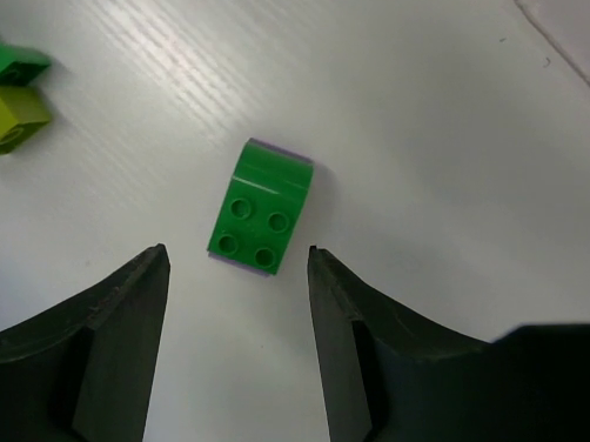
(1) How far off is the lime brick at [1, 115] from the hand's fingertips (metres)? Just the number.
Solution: 0.126
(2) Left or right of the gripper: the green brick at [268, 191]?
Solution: right
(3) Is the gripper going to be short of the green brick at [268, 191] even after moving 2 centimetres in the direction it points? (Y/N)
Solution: Y
